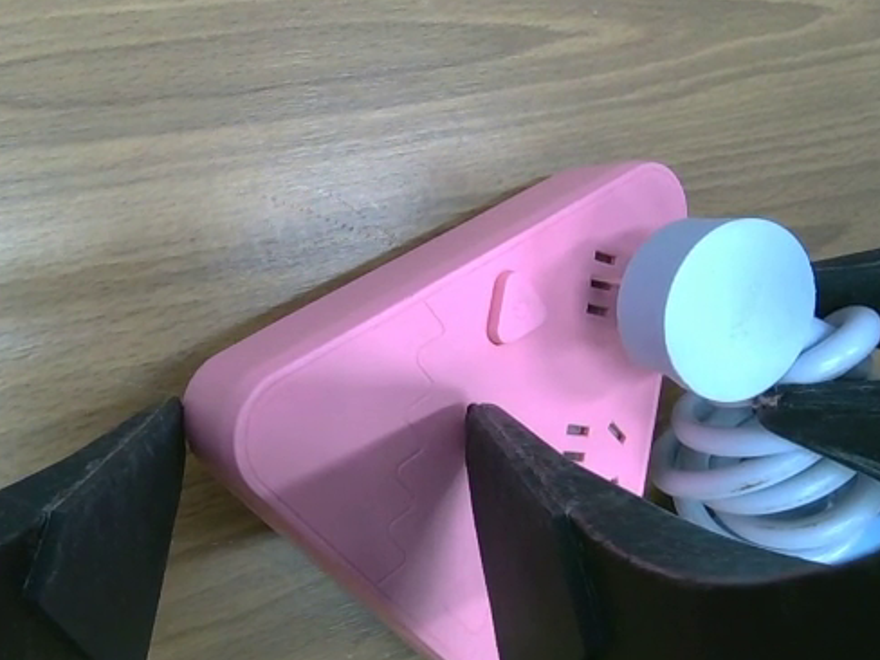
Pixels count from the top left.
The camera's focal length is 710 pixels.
Input: From the camera's view, is the claim 'the plug @ x=718, y=303 is not left of the strip @ x=366, y=421' mistaken?
Output: no
Input: Would taping a card over the left half of the image leave the plug @ x=718, y=303 mostly uncovered?
Output: yes
Input: Reading the picture as a north-up map, is the strip @ x=366, y=421 further south than the plug @ x=718, y=303?
Output: yes
